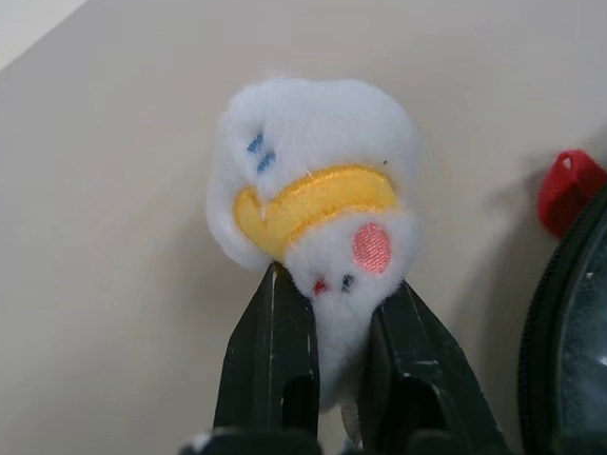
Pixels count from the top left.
(1) depth check: the spot at (305, 406) vs the spot at (266, 276), which is farther
Answer in a sentence.
Solution: When the spot at (305, 406) and the spot at (266, 276) are compared by camera distance, the farther is the spot at (266, 276).
(2) depth check: the spot at (382, 156) vs the spot at (229, 413), which is farther
Answer in a sentence.
Solution: When the spot at (382, 156) and the spot at (229, 413) are compared by camera distance, the farther is the spot at (382, 156).
(3) depth check: the small white plush charm seen at (312, 166) vs the spot at (533, 243), which is farther
Answer in a sentence.
Solution: When the small white plush charm seen at (312, 166) and the spot at (533, 243) are compared by camera distance, the farther is the spot at (533, 243).
(4) depth check: the spot at (496, 231) vs the spot at (291, 311), which is farther
Answer in a sentence.
Solution: When the spot at (496, 231) and the spot at (291, 311) are compared by camera distance, the farther is the spot at (496, 231).
